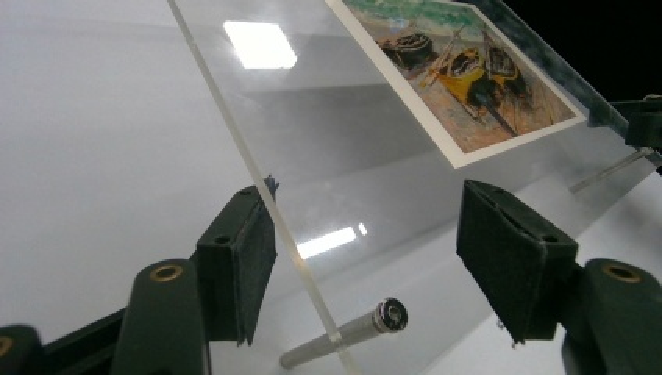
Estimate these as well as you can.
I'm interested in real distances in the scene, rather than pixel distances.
From the point at (181, 203) to the point at (103, 55) it is 10.6 centimeters.
Of the point at (292, 278) and the point at (629, 135), the more distant from the viewpoint is the point at (629, 135).
Comparing the point at (181, 203) with the point at (60, 267), the object at greater depth is the point at (181, 203).
The 3D distance between the point at (60, 267) and the point at (629, 135) comes to 34.3 centimeters.
